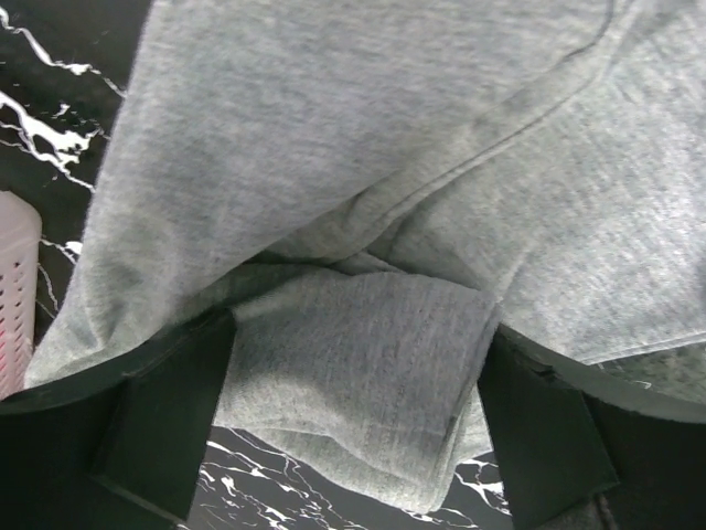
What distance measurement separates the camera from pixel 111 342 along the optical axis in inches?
5.35

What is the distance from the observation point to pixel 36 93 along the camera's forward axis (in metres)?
0.176

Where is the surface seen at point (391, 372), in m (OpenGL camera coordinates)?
(0.011, -0.030, -0.126)

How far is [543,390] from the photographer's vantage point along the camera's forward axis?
9.3 centimetres

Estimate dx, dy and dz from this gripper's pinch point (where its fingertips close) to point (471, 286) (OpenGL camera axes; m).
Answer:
(0.044, 0.013, -0.007)

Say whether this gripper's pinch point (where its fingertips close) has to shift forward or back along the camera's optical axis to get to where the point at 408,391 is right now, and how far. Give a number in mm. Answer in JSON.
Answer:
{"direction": "back", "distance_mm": 25}

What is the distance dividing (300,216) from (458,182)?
5.7 centimetres

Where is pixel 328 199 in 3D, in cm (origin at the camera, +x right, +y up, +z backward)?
(-0.7, 1.7, -10.7)

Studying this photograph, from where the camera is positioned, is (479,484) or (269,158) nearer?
(269,158)

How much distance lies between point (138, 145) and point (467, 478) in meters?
0.201

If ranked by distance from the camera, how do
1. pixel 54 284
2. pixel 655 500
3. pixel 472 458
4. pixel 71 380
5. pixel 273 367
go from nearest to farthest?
pixel 655 500
pixel 71 380
pixel 273 367
pixel 472 458
pixel 54 284

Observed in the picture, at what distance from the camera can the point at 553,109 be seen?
11.2 cm

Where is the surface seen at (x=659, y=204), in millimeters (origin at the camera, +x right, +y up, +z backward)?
(88, 19, -123)

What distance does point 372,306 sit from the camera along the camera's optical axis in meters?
0.134

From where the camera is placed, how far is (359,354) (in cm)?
13.0

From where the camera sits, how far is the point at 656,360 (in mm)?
148

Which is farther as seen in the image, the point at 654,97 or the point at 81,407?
the point at 654,97

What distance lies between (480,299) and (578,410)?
51 millimetres

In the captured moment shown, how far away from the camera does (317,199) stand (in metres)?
0.106

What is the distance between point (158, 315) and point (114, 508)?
59mm

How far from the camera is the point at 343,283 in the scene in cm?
14.0

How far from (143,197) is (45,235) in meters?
0.155

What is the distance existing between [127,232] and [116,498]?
0.064 metres

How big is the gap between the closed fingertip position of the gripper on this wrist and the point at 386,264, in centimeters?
2.5

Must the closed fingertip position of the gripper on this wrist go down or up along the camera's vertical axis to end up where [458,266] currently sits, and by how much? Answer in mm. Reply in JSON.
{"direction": "up", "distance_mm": 20}

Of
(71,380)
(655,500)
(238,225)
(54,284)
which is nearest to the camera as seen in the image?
(655,500)

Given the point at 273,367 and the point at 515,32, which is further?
the point at 273,367
